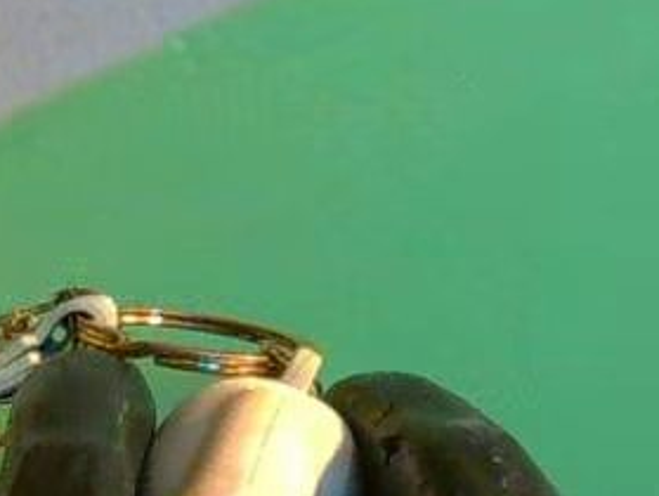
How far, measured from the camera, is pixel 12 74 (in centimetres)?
18.3

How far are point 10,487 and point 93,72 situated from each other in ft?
0.383

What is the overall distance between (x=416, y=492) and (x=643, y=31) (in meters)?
0.083

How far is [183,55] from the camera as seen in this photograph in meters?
0.163

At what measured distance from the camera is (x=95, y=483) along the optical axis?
0.072 metres

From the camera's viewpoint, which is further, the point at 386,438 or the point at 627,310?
the point at 627,310

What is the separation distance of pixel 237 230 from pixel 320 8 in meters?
0.042

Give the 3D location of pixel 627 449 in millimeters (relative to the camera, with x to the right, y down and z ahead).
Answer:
(31, 21, 103)

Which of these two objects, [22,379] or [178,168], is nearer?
[22,379]

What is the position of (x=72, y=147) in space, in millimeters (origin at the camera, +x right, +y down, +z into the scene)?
(-45, -18, 161)

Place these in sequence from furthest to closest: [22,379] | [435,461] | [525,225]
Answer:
[525,225] > [22,379] > [435,461]

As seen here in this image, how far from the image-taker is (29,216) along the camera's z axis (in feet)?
0.510

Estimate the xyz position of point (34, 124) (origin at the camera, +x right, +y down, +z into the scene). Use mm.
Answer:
(-54, -23, 167)

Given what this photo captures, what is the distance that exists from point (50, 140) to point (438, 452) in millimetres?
109

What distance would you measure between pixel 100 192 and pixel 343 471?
0.086 m

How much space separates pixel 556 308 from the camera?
0.385 ft

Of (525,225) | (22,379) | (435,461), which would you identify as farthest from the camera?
(525,225)

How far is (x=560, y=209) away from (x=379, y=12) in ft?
0.153

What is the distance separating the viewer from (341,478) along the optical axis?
0.082 meters

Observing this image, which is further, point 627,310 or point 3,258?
point 3,258

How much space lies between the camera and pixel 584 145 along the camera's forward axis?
130 mm

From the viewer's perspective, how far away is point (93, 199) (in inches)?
6.00

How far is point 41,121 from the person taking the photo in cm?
16.7
